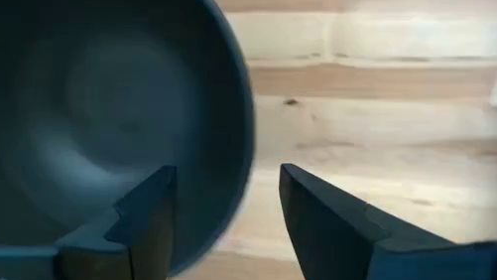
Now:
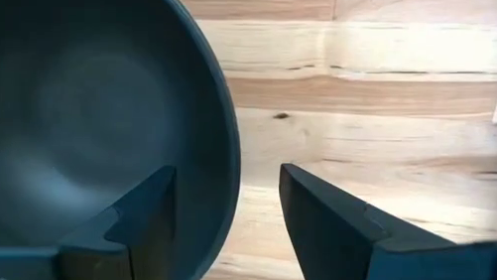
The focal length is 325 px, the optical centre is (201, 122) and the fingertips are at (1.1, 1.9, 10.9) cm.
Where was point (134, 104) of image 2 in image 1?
[153, 91]
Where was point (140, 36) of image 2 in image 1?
[160, 25]
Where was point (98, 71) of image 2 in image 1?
[120, 60]
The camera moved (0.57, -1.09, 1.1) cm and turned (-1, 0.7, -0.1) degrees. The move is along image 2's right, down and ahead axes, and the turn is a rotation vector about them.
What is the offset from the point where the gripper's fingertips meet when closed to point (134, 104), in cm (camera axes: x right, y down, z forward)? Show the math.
Match in image 1: (153, 91)
Lens distortion: small
Corrected for the turn = (153, 91) rotated by (1, -0.7, 0.1) degrees = (149, 85)
Disparity in y = 85 - 104 = -19 px
Pixels from centre = 85 - 122 = -37 px
Depth = (focal length * move down - pixels from centre * move ahead) / disparity = (325 * (-1.09) - (-37) * 1.1) / (-19) = (-354.25 - (-40.7)) / (-19) = -313.55 / (-19) = 16.5 cm
Right of the camera = (x - centre x) * depth / focal length = (134 - 201) * 16.5 / 325 = -3.4 cm
Down from the camera = (y - centre y) * depth / focal length = (104 - 122) * 16.5 / 325 = -0.9 cm
From the fingertips = (right, down, depth) - fingertips = (-3.4, -0.9, 16.5) - (1.1, 1.9, 10.9) = (-4.5, -2.8, 5.6) cm
Would the fingertips close on that exact spot? no
